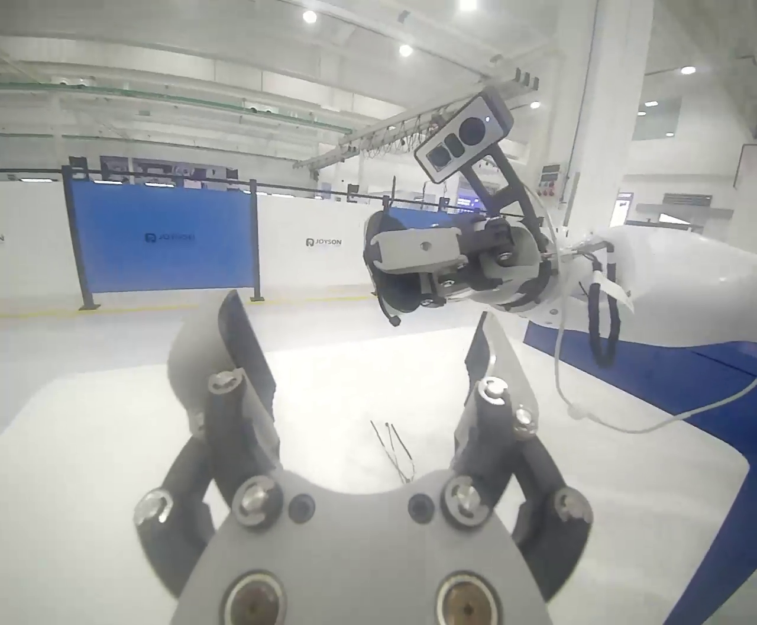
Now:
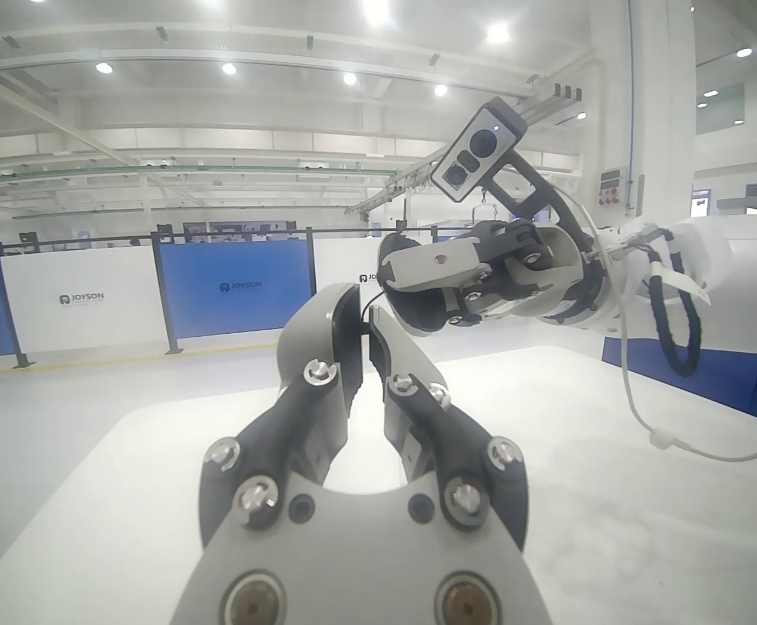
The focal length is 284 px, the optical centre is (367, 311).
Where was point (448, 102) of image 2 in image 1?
[412, 65]
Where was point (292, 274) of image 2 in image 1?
[232, 230]
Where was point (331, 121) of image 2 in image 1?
[285, 61]
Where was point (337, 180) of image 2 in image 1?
[288, 129]
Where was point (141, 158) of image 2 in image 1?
[54, 74]
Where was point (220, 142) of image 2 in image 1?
[151, 65]
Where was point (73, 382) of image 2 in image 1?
out of view
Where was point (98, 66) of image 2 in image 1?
out of view
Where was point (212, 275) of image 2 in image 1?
[136, 222]
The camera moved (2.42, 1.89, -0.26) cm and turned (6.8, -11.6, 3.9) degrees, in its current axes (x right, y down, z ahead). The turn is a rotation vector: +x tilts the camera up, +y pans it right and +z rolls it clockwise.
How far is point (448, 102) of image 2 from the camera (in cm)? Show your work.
In image 1: (412, 65)
Lens distortion: too large to triangulate
Estimated depth ~ 499.3 cm
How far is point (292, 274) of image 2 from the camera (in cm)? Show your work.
In image 1: (232, 230)
Lens distortion: small
Without the rotation = (232, 230) rotated by (-6.8, 11.6, -3.9) degrees = (296, 276)
Parallax in x = 296 - 292 = 4 px, too small to triangulate
Estimated depth ~ 298.8 cm
